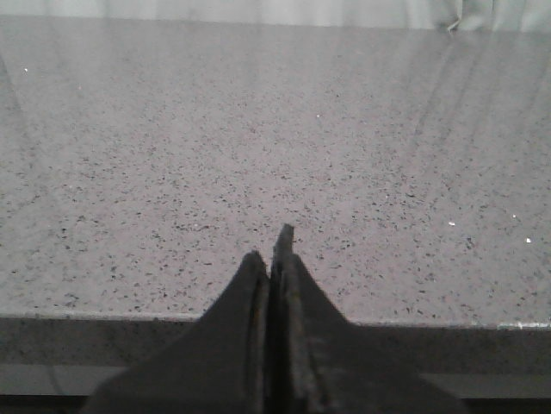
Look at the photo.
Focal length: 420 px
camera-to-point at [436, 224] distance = 0.269 m
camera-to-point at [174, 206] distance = 0.277 m
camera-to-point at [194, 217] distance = 0.268 m
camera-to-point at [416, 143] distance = 0.365 m
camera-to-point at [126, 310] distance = 0.205 m
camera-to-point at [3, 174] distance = 0.304 m
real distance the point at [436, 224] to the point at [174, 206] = 0.169 m
